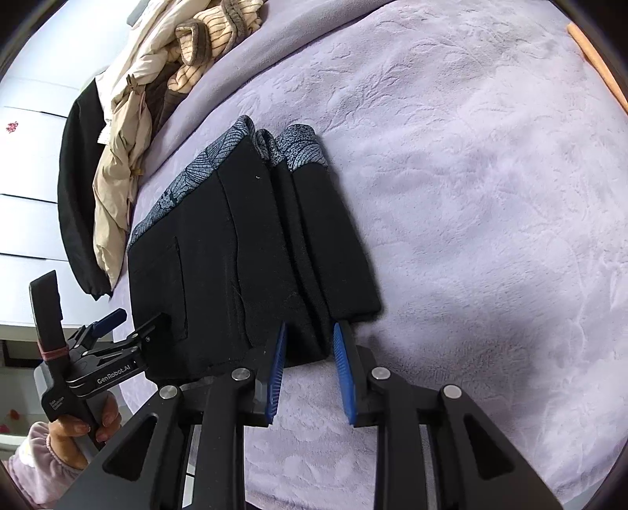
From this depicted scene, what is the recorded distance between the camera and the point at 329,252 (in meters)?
0.15

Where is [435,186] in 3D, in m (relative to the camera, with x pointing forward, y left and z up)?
(0.150, -0.092, 0.058)

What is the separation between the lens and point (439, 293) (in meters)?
0.14

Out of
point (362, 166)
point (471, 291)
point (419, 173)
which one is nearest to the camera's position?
point (471, 291)

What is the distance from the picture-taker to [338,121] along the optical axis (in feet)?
0.65

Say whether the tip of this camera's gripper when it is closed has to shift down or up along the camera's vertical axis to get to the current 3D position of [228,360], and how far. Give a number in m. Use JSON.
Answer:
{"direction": "down", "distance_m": 0.030}

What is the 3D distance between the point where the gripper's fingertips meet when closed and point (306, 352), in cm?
1.5

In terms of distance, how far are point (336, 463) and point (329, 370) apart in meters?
0.09

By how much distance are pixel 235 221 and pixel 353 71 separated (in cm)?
19.4

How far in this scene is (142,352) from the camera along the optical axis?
16.4 cm

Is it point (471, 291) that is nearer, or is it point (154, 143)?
point (471, 291)

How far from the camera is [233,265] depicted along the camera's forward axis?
0.535ft

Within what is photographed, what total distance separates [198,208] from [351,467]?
263 millimetres

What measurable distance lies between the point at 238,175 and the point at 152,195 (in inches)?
12.89

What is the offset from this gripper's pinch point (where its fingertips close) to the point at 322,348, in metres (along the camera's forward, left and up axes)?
(0.007, -0.007, -0.011)

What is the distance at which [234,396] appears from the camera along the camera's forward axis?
66 mm

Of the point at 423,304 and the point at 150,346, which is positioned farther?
the point at 150,346

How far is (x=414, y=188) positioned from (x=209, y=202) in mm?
163

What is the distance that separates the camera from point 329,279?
149 mm

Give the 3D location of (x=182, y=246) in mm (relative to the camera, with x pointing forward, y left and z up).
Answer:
(202, 116, 19)

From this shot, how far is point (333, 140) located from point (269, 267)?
0.13 meters

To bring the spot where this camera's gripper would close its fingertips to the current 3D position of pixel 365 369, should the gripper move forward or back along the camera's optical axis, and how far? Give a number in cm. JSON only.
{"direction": "back", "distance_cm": 4.8}

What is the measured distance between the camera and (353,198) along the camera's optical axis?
0.602 feet

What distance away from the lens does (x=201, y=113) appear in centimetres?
30.1

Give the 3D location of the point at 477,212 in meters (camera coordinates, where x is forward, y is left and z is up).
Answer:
(0.131, -0.114, 0.037)

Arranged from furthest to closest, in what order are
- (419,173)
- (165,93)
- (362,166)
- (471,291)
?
(165,93) → (362,166) → (419,173) → (471,291)

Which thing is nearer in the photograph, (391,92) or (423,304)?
(423,304)
